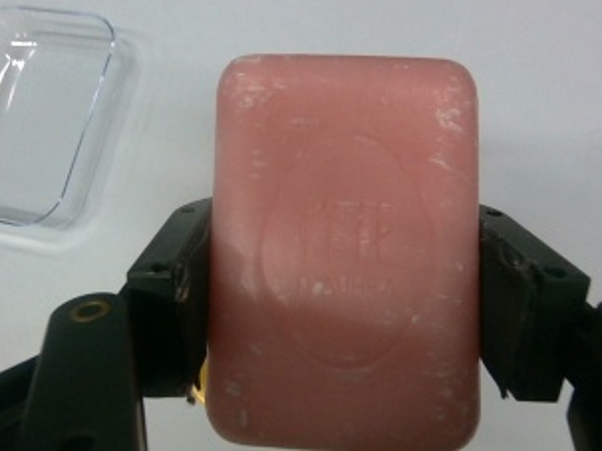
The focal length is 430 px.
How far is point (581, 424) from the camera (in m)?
0.065
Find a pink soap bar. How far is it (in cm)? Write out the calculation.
Position in the image: (342, 362)
Edge pixels: (211, 252), (477, 252)
Size in pixels = 477 − 211 = 266 px
Actual size ≈ 5.1 cm
Distance from the camera = focal length × actual size / size in pixels = 430 × 5.1 / 266 = 8.2 cm
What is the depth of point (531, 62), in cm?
25.1
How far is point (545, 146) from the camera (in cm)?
23.8
